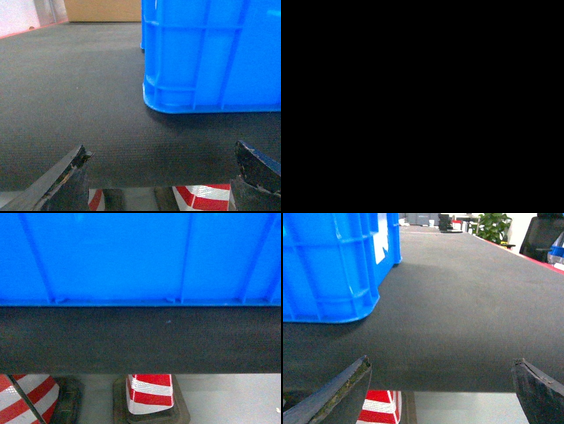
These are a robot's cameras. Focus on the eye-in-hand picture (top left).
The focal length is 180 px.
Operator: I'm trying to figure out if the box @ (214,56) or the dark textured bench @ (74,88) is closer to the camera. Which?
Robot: The box is nearer the lens.
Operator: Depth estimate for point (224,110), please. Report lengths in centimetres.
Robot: 19.9 centimetres from the camera.
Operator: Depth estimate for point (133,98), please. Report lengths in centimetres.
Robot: The camera is 24.0 centimetres from point (133,98).
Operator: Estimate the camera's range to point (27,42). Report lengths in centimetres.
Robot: Roughly 57.1 centimetres from the viewpoint.
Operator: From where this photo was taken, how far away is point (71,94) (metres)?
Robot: 0.251 metres, roughly.
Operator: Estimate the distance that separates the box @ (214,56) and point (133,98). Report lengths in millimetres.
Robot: It comes to 114 millimetres.
